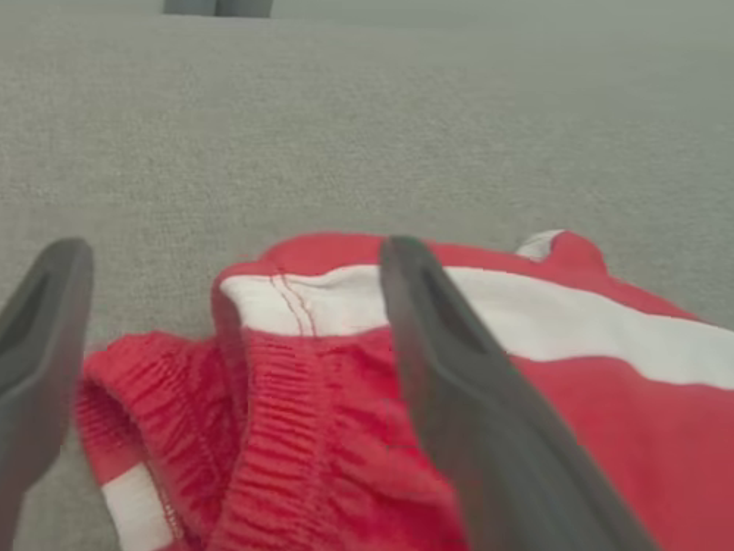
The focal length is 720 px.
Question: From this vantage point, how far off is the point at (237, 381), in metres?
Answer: 0.171 m.

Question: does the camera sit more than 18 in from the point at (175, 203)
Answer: No.

